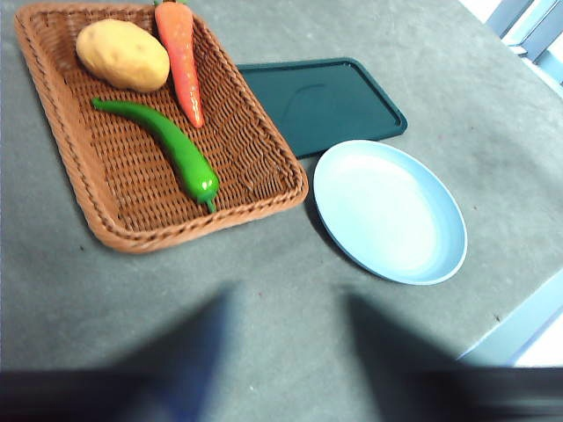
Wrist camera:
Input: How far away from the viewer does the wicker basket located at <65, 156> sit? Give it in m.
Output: 0.320 meters
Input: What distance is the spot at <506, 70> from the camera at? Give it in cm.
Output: 84.8 centimeters
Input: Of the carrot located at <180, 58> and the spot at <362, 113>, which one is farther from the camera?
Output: the spot at <362, 113>
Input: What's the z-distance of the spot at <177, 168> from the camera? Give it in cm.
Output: 38.8 centimeters
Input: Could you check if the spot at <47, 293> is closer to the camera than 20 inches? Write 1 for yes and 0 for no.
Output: 1
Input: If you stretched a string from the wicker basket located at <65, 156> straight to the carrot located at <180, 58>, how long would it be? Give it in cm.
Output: 18.2 centimeters
